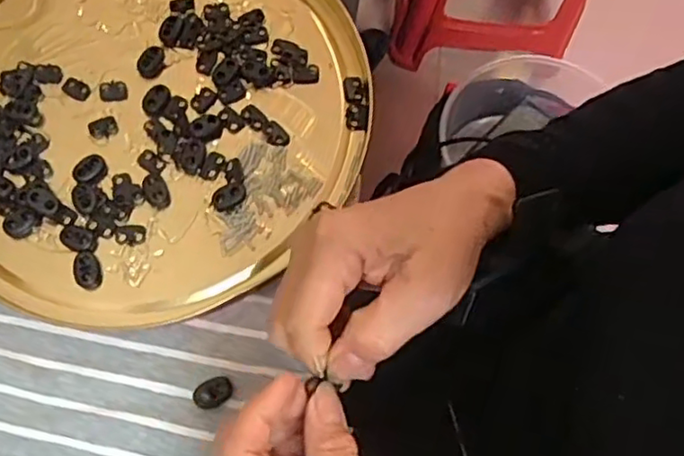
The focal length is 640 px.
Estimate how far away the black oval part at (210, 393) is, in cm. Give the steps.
Edges: (192, 392), (233, 392)
Actual span ≈ 2.3 cm
Span in pixels = 233 − 192 = 41 px
Depth = focal length × actual span / span in pixels = 640 × 2.3 / 41 = 35.9 cm
